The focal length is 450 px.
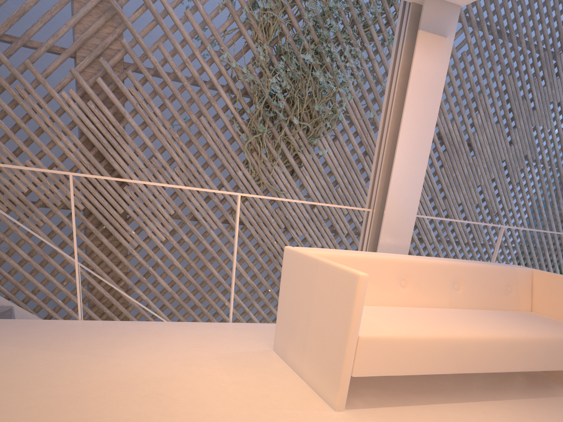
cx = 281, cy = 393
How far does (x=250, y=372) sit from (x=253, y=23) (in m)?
2.52

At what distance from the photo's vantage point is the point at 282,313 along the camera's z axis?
1476 millimetres

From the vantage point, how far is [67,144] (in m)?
2.52

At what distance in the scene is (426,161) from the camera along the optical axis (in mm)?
1758

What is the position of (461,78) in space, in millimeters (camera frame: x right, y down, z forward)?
(1368, -2392, 3438)

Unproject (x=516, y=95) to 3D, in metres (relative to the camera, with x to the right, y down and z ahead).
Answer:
(1.93, -2.45, 3.72)

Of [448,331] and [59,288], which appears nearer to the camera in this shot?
[448,331]

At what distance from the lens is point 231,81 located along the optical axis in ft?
9.03

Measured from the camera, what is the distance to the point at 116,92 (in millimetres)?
2595

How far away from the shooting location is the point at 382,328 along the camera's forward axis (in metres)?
1.16

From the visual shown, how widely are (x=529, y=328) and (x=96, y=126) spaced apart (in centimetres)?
252

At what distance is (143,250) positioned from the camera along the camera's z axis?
4311 millimetres

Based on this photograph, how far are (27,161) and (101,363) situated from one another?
189 centimetres

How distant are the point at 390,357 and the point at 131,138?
2.40m

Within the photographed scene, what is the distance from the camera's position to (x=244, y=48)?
109 inches

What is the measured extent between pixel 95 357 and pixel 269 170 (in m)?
2.30

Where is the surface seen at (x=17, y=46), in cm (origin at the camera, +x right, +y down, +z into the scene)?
(-135, -177, 231)

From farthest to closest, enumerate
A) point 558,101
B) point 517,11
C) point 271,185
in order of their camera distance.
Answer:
point 558,101
point 517,11
point 271,185

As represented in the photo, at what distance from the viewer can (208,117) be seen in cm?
278

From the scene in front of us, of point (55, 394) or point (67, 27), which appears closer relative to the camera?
point (55, 394)

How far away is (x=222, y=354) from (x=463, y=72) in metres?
3.48

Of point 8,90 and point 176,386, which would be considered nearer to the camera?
point 176,386

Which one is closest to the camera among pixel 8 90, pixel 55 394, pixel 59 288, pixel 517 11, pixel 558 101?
pixel 55 394
